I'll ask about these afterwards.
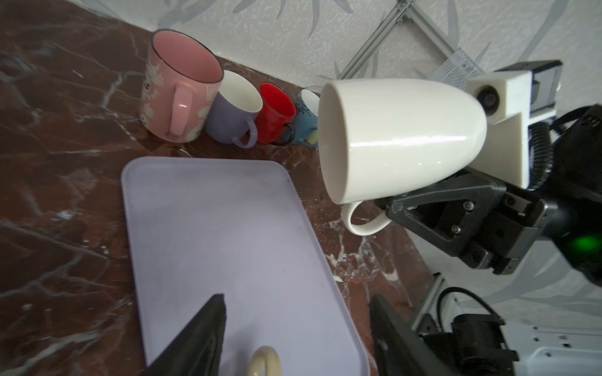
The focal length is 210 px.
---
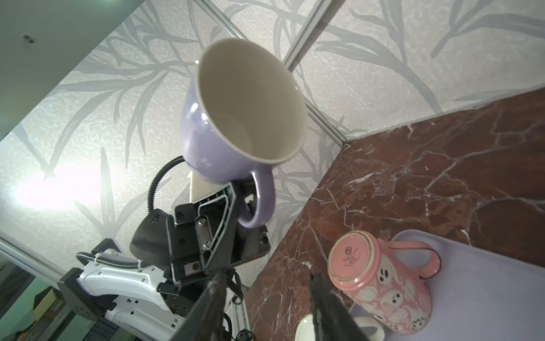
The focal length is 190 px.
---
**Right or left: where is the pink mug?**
Right.

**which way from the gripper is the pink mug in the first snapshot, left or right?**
Left.

